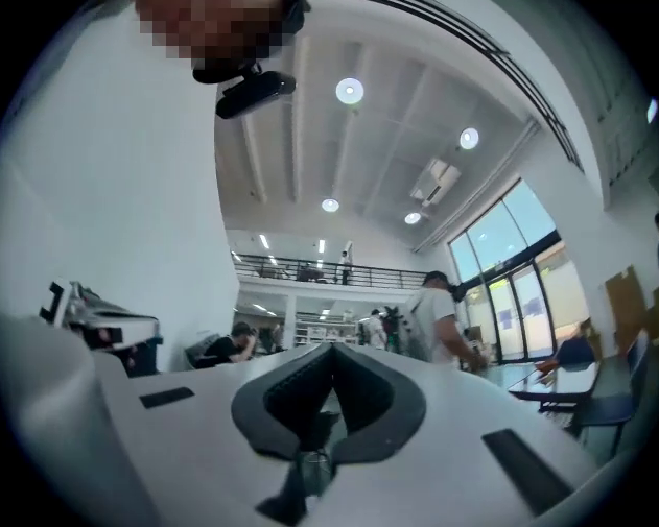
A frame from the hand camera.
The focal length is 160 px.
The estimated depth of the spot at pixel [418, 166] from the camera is 428 centimeters.
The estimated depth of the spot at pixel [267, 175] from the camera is 541 centimeters.
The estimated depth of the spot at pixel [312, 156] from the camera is 472 centimeters.
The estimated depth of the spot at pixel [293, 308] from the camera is 484 centimeters.
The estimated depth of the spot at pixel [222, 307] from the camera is 236 centimeters.
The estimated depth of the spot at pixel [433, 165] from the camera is 349 centimeters.
